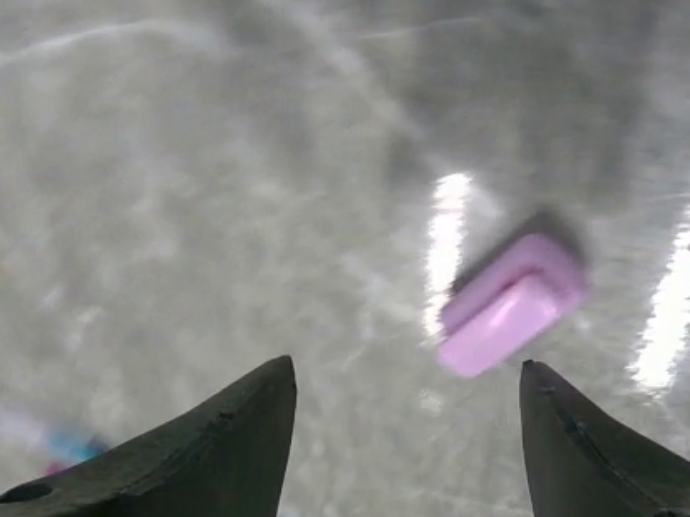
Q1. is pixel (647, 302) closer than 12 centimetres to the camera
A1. No.

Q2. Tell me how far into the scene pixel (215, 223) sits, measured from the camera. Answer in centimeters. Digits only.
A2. 21

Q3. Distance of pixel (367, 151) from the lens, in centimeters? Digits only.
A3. 18

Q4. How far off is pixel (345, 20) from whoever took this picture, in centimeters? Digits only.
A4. 16

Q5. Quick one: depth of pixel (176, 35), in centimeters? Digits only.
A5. 18

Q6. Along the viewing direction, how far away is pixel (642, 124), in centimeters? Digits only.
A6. 15

